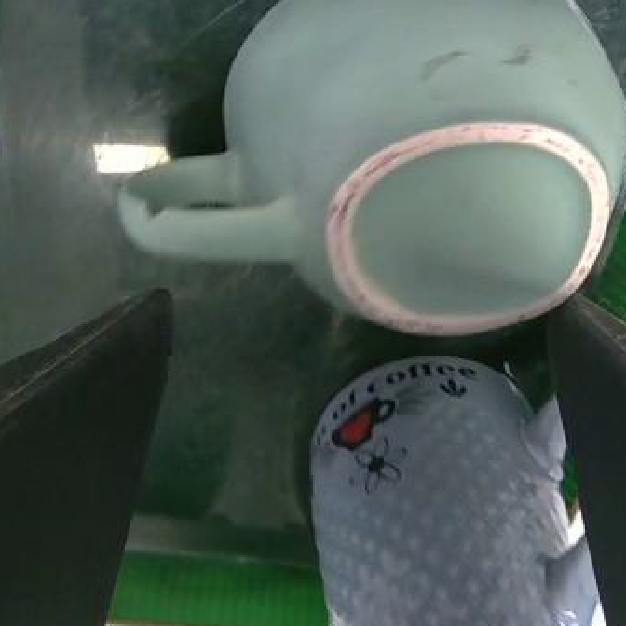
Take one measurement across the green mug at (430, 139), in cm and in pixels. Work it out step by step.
Real span ≈ 8.6 cm
Opposite edges: (229, 77), (613, 196)
Span in the image = √((613 − 229)² + (196 − 77)²) = 402 px
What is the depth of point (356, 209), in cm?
12.8
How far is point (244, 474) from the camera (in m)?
0.226
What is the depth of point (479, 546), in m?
0.156
